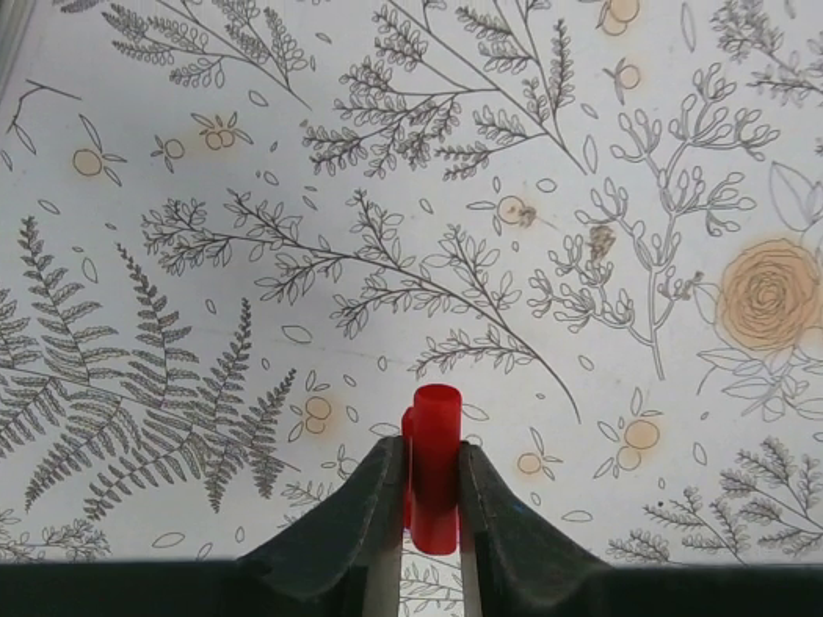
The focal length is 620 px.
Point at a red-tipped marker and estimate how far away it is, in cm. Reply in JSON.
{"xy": [435, 415], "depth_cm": 13.7}
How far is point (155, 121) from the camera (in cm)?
18.9
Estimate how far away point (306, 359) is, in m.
0.21
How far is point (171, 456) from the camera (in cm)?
21.7
